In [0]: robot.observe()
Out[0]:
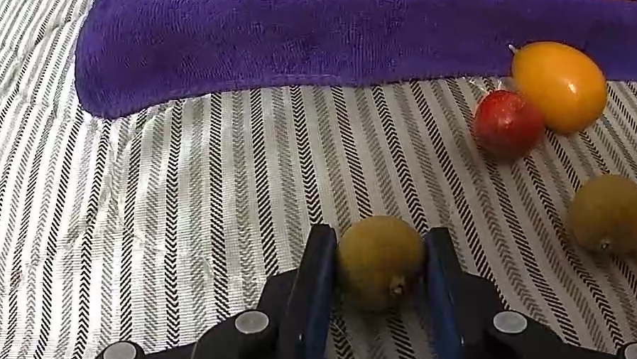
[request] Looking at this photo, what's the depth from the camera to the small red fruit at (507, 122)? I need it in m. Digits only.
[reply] 0.142
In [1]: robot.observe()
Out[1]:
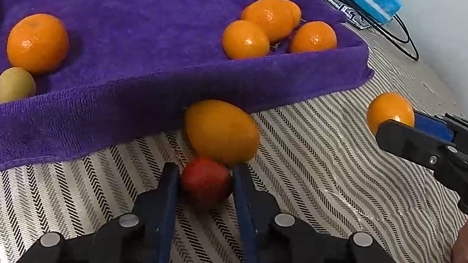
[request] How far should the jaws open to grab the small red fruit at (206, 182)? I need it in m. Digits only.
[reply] 0.023
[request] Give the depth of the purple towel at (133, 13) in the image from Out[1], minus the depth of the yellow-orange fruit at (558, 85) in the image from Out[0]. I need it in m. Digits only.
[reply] 0.055
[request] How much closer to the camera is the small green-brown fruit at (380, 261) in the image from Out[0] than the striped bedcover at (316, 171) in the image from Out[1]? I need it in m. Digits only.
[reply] 0.043
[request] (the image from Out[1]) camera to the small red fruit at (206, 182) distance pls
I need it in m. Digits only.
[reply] 0.109
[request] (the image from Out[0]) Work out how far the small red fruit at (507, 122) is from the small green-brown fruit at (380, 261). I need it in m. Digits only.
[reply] 0.066
